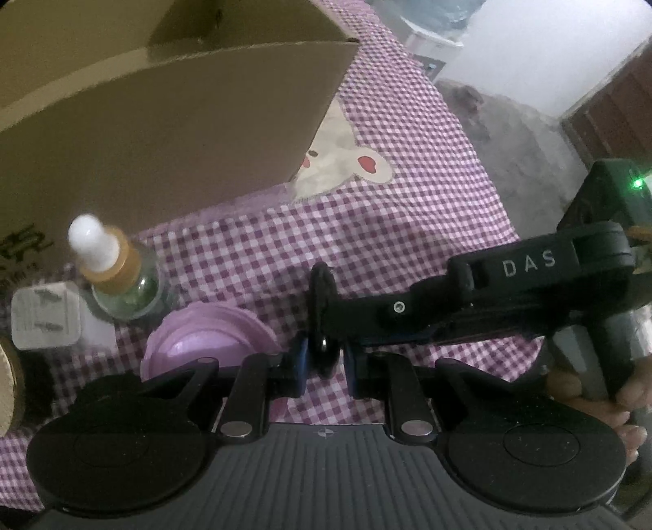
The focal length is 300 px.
<question>Need depth of point column 259, row 194 from the camera.</question>
<answer>0.165 metres</answer>
<question>Q: distance between point column 197, row 277 and point column 345, row 112?</question>
<answer>0.162 metres</answer>
<question>Is point column 172, row 219 less than 0.2 metres away from where the picture was taken? Reply YES or NO.</question>
<answer>YES</answer>
<question>What depth does the camera see point column 447, row 47 at?</question>
<answer>0.747 metres</answer>
<question>which one closer to camera, point column 549, row 98 or point column 345, row 112?</question>
<answer>point column 345, row 112</answer>
<question>how far away is point column 329, row 186 from the camera in this shot</question>
<answer>0.179 metres</answer>
<question>Let me check the distance from point column 447, row 47 to point column 549, row 98.</question>
<answer>1.516 metres</answer>
